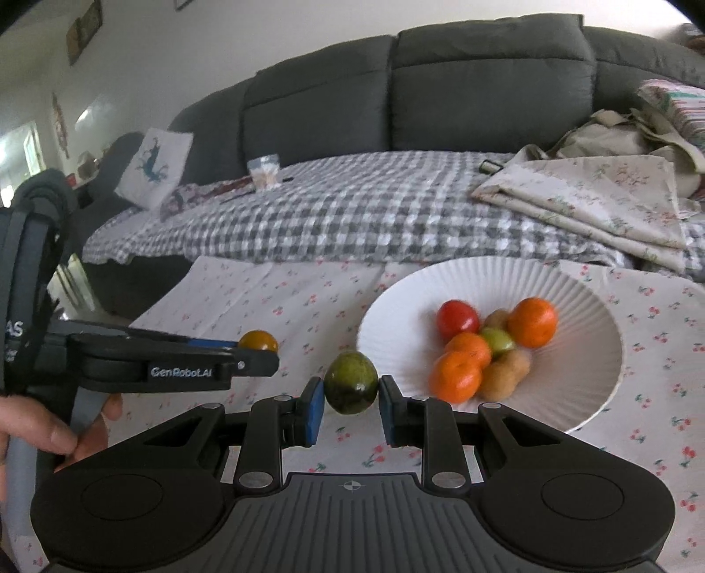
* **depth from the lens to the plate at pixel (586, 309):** 0.23 m
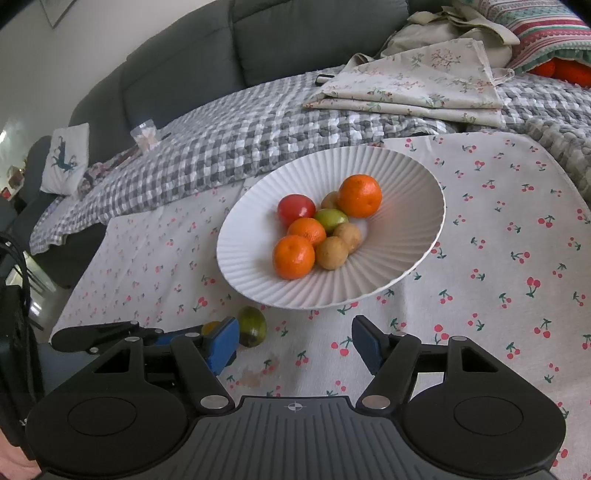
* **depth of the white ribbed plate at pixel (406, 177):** 0.25 m
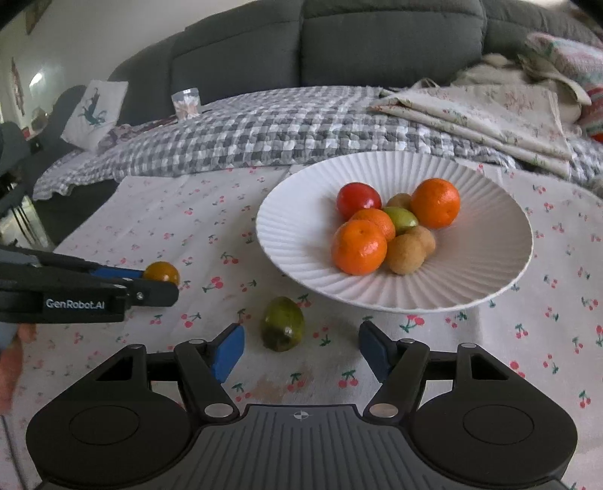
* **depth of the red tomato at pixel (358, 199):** 0.22 m
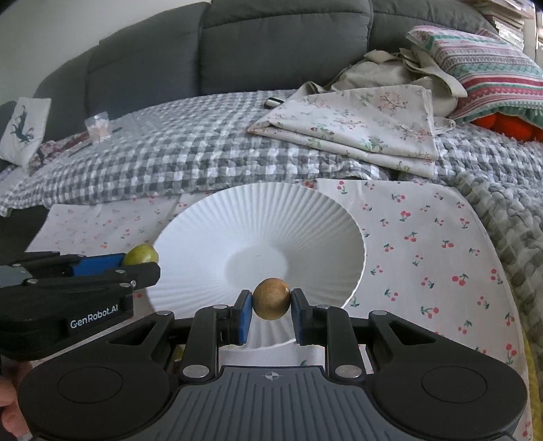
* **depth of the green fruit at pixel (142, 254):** 0.19 m
